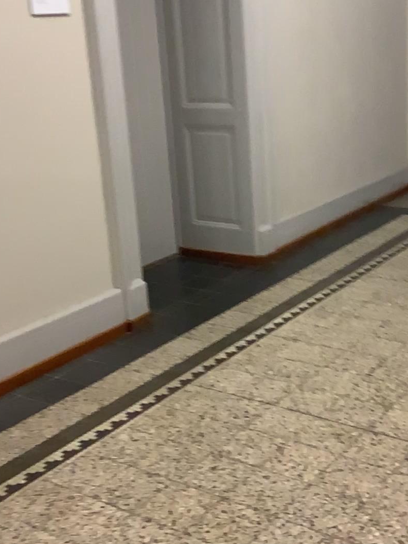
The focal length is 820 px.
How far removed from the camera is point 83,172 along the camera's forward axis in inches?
152

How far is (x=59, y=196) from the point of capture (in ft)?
12.3

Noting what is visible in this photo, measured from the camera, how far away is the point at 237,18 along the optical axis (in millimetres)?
4649

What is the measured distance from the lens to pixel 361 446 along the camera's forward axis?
9.32 feet

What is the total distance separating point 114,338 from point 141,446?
43.0 inches

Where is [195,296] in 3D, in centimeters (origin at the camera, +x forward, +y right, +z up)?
(448, -5, -13)

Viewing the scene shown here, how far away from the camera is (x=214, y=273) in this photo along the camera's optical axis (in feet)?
16.0

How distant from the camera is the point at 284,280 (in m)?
4.59

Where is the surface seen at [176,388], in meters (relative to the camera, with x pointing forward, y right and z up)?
(3.40, -0.11, -0.48)

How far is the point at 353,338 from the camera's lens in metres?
3.75

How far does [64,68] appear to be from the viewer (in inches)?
144

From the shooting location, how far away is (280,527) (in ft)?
8.05

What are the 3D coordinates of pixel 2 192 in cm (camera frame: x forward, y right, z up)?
(347, -84, 33)
